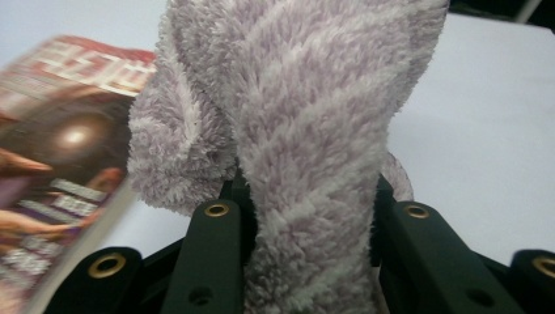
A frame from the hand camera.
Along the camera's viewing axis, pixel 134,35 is 0.29 m out.
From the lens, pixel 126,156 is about 0.18 m away.
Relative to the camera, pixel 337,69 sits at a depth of 0.06 m.
